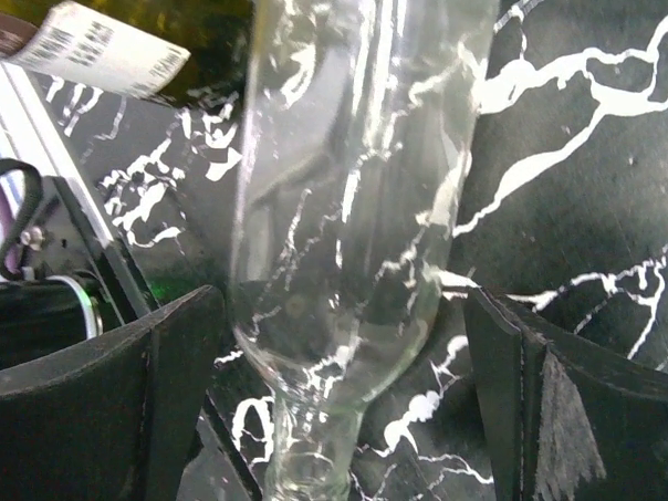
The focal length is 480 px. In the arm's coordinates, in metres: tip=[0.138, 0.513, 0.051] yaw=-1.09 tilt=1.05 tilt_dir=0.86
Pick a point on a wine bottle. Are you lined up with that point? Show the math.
Wine bottle: at (136, 32)
Going straight down, the gripper lands at: (344, 298)
Error right in the image ~ -0.063 m
Error up in the image ~ 0.089 m
Image right, in the arm's axes = (cos(yaw), sin(yaw)) = (cos(-1.09), sin(-1.09)) = (0.462, -0.887)
Image up, in the arm's axes = (-sin(yaw), cos(yaw)) = (0.887, 0.462)
Move = error right * image right + error up * image up = -0.063 * (0.462, -0.887) + 0.089 * (0.887, 0.462) = (0.050, 0.097) m
New position = tip + move = (0.138, 0.513) + (0.050, 0.097) = (0.188, 0.610) m
Distance to move = sqrt(0.050**2 + 0.097**2) = 0.109 m
Lined up (within 0.02 m)? 0.109 >= 0.02, so no
